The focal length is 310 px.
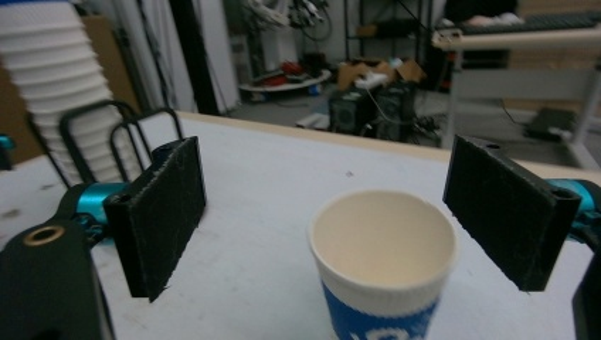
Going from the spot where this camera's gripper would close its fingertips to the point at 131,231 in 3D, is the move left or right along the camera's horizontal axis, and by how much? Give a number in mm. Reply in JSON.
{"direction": "left", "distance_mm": 44}

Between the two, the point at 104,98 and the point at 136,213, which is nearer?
the point at 136,213

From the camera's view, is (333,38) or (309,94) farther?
(333,38)

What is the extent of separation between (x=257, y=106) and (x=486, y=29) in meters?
1.977

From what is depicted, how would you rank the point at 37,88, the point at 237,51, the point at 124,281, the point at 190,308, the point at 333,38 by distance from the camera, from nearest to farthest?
1. the point at 190,308
2. the point at 124,281
3. the point at 37,88
4. the point at 237,51
5. the point at 333,38

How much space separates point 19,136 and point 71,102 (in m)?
1.671

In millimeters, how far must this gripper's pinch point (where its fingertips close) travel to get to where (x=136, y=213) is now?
64

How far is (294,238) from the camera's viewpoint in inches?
11.74

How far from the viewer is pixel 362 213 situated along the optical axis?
0.191m

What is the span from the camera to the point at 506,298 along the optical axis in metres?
0.220

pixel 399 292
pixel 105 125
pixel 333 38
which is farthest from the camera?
pixel 333 38

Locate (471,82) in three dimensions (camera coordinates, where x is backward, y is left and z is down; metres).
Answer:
(-1.609, -0.896, -0.455)

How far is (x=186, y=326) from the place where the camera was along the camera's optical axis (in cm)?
22.7

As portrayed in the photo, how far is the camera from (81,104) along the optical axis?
0.323 metres

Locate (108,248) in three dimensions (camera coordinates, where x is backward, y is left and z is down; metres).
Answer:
(-0.314, 0.197, 0.081)

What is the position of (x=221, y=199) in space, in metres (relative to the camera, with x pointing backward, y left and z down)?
(-0.373, 0.095, 0.036)

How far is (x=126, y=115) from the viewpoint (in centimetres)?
35.9

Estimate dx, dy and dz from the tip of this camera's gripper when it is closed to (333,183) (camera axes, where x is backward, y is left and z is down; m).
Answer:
(-0.263, -0.031, 0.011)

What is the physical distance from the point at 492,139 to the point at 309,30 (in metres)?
2.357

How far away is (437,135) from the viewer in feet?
6.168

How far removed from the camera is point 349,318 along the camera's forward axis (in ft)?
0.542

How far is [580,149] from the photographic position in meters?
1.474

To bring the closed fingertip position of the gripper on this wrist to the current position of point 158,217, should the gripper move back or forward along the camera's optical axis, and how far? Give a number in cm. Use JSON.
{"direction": "back", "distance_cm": 4.0}

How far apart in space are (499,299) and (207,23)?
2.265m

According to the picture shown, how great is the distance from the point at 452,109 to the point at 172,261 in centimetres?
184.1

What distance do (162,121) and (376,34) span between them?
277.0 centimetres
